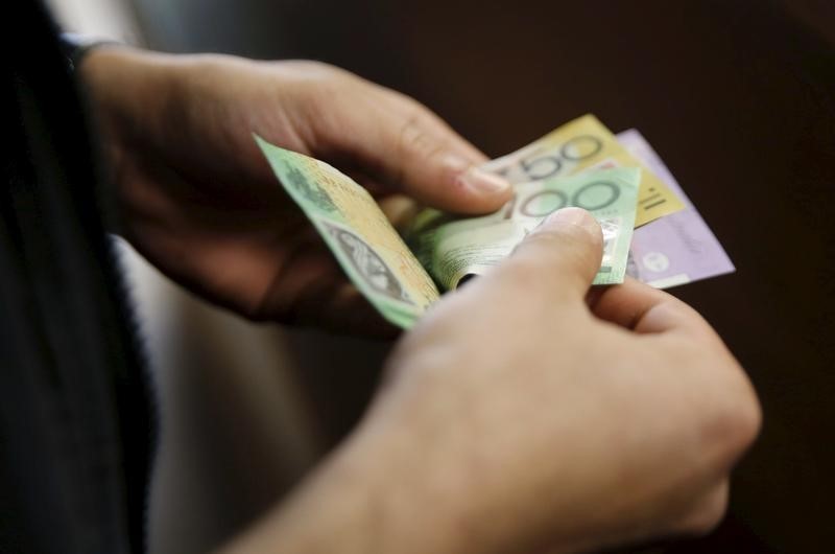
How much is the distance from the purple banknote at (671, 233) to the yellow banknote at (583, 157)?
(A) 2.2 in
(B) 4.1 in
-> (A)
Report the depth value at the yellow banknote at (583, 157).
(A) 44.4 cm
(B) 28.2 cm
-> (A)
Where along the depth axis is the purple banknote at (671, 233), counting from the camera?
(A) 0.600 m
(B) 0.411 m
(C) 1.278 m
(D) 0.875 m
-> (B)
